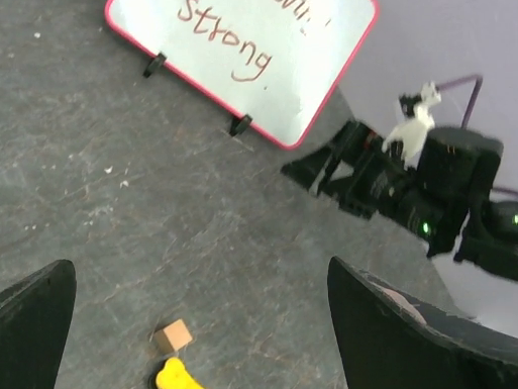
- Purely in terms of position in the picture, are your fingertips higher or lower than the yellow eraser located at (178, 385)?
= Higher
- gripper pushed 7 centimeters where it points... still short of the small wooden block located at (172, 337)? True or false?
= True
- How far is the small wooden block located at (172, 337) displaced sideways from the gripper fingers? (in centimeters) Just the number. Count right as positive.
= -3.0
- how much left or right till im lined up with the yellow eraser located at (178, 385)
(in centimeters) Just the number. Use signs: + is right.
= -2.4
